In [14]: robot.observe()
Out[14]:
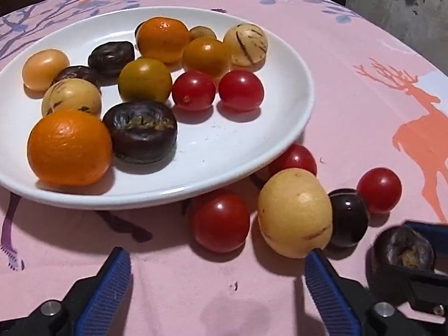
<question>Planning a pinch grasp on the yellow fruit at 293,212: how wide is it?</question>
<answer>1.3 inches.</answer>
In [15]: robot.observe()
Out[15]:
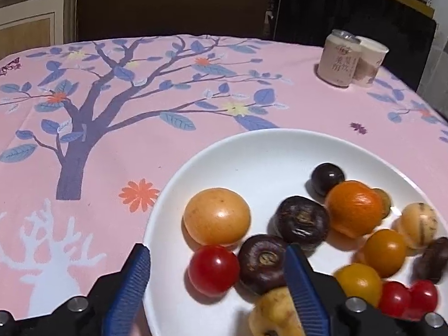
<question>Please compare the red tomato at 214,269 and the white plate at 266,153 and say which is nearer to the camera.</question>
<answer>The red tomato.</answer>
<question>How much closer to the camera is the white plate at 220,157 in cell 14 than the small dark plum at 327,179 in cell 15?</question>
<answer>2.2 inches.</answer>
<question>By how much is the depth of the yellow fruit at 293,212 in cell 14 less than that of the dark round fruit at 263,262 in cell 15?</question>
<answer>2.0 inches.</answer>
